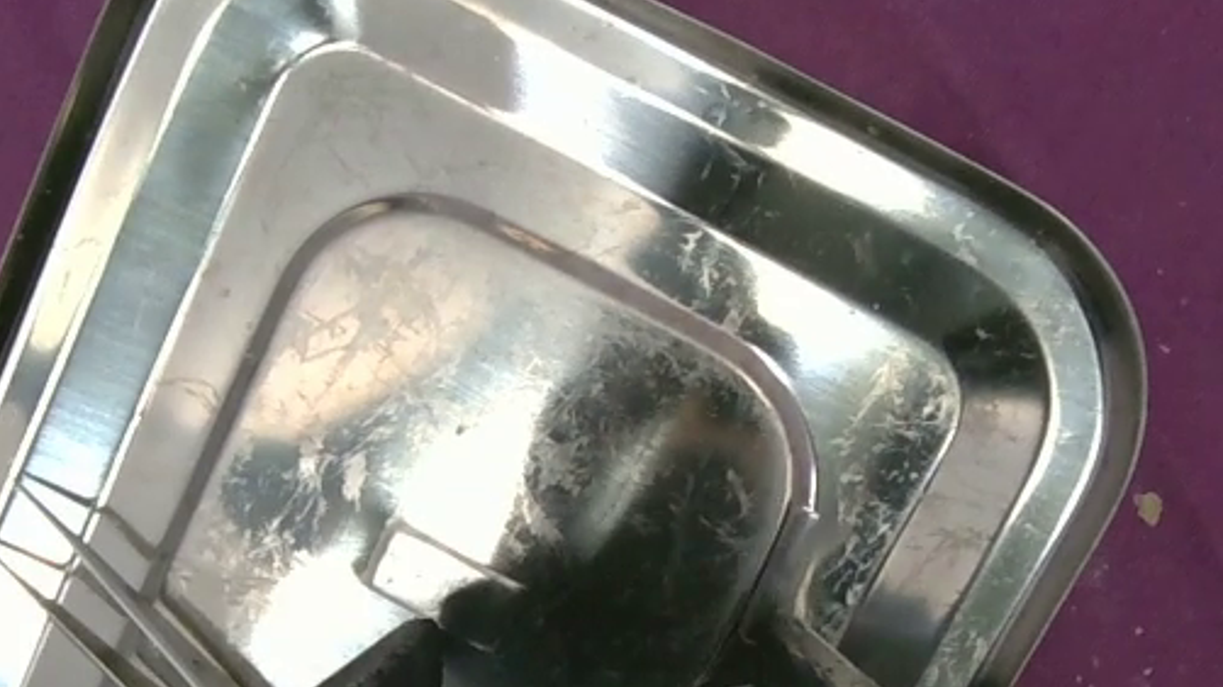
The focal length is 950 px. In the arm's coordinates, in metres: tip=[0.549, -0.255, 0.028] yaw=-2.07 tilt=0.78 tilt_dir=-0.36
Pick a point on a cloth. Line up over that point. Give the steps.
Cloth: pixel (1180, 59)
Going straight down, the gripper lands at: (604, 627)
Gap right in the image ≈ 0.083 m
Gap up in the image ≈ 0.084 m
Image right, in the arm's axes = (cos(yaw), sin(yaw)) = (cos(-2.07), sin(-2.07)) = (-0.479, -0.878)
Image up, in the arm's axes = (-sin(yaw), cos(yaw)) = (0.878, -0.479)
Move = gap right × image right + gap up × image up = 0.083 × (-0.479, -0.878) + 0.084 × (0.878, -0.479) = (0.034, -0.113) m
New position = tip + move = (0.549, -0.255) + (0.034, -0.113) = (0.583, -0.368) m
Length of the move = √(0.034² + (-0.113)²) = 0.118 m
Lined up already (within 0.02 m)? 0.118 ≥ 0.02, so no
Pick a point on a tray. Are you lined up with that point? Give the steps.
Tray: pixel (442, 286)
Going straight down, the gripper lands at: (604, 627)
Gap right in the image ≈ -0.026 m
Gap up in the image ≈ 0.053 m
Image right, in the arm's axes = (cos(yaw), sin(yaw)) = (cos(-2.07), sin(-2.07)) = (-0.479, -0.878)
Image up, in the arm's axes = (-sin(yaw), cos(yaw)) = (0.878, -0.479)
Move = gap right × image right + gap up × image up = -0.026 × (-0.479, -0.878) + 0.053 × (0.878, -0.479) = (0.059, -0.003) m
New position = tip + move = (0.549, -0.255) + (0.059, -0.003) = (0.608, -0.258) m
Length of the move = √(0.059² + (-0.003)²) = 0.059 m
Lined up (within 0.02 m)? 0.059 ≥ 0.02, so no
